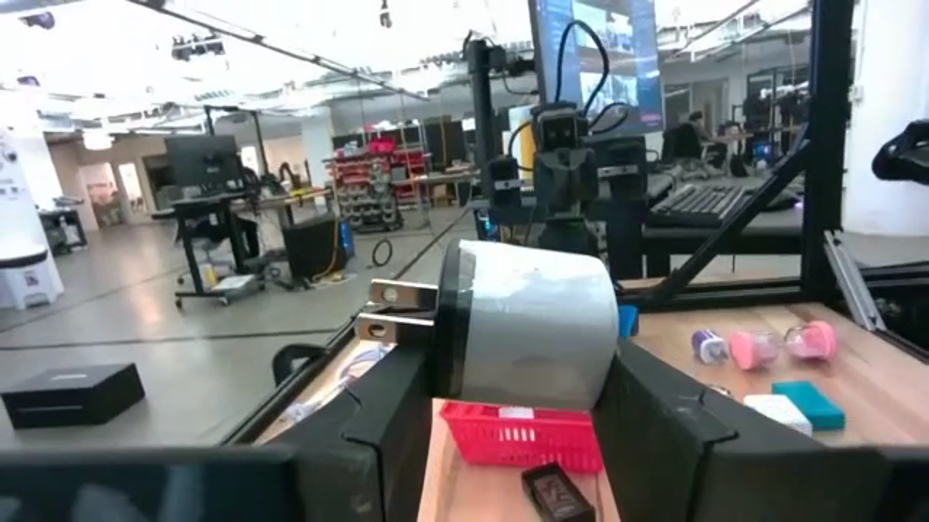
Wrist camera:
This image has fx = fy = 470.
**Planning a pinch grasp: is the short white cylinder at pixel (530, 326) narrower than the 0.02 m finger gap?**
no

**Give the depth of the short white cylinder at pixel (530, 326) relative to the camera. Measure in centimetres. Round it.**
9

